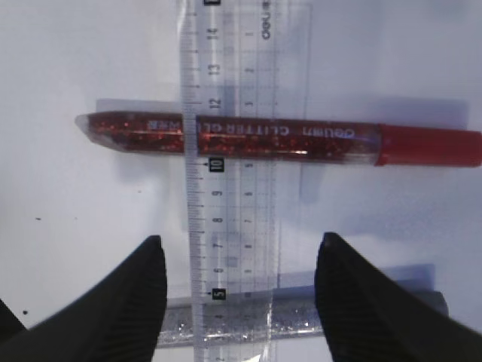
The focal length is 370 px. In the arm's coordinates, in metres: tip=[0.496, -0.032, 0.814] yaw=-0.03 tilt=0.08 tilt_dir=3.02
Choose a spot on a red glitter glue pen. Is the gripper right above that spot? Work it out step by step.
Red glitter glue pen: pixel (146, 132)
Going straight down, the gripper lands at: (241, 216)
Gap right in the image ≈ -0.032 m
Gap up in the image ≈ 0.033 m
Image right, in the arm's axes = (cos(yaw), sin(yaw)) = (cos(-0.03), sin(-0.03)) = (1.000, -0.030)
Image up, in the arm's axes = (-sin(yaw), cos(yaw)) = (0.030, 1.000)
Move = gap right * image right + gap up * image up = -0.032 * (1.000, -0.030) + 0.033 * (0.030, 1.000) = (-0.031, 0.034) m
Target = tip + move = (0.496, -0.032) + (-0.031, 0.034) = (0.465, 0.002) m
Distance to move = sqrt((-0.031)^2 + 0.034^2) = 0.046 m
Lined up (within 0.02 m)? 0.046 >= 0.02, so no
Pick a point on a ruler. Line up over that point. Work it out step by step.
Ruler: pixel (245, 48)
Going straight down, the gripper lands at: (241, 216)
Gap right in the image ≈ 0.000 m
Gap up in the image ≈ 0.058 m
Image right, in the arm's axes = (cos(yaw), sin(yaw)) = (cos(-0.03), sin(-0.03)) = (1.000, -0.030)
Image up, in the arm's axes = (-sin(yaw), cos(yaw)) = (0.030, 1.000)
Move = gap right * image right + gap up * image up = 0.000 * (1.000, -0.030) + 0.058 * (0.030, 1.000) = (0.002, 0.058) m
Target = tip + move = (0.496, -0.032) + (0.002, 0.058) = (0.498, 0.026) m
Distance to move = sqrt(0.002^2 + 0.058^2) = 0.058 m
Lined up to begin with (within 0.02 m)? 0.058 >= 0.02, so no
